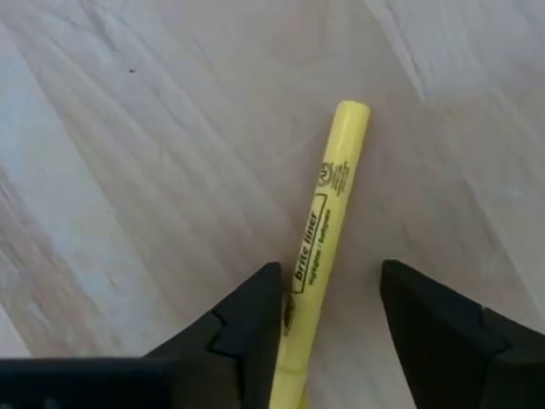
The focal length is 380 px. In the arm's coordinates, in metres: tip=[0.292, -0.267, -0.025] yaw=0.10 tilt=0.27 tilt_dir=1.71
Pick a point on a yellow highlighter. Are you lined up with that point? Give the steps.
Yellow highlighter: at (321, 203)
Spot straight below the gripper: (330, 272)
Offset right in the image ≈ -0.004 m
Offset up in the image ≈ 0.021 m
Image right, in the arm's axes = (cos(yaw), sin(yaw)) = (cos(0.10), sin(0.10)) = (0.995, 0.100)
Image up, in the arm's axes = (-sin(yaw), cos(yaw)) = (-0.100, 0.995)
Move = offset right × image right + offset up × image up = -0.004 × (0.995, 0.100) + 0.021 × (-0.100, 0.995) = (-0.006, 0.020) m
New position = tip + move = (0.292, -0.267) + (-0.006, 0.020) = (0.286, -0.247) m
Length of the move = √((-0.006)² + 0.020²) = 0.021 m
Lined up (within 0.02 m)? 0.021 ≥ 0.02, so no
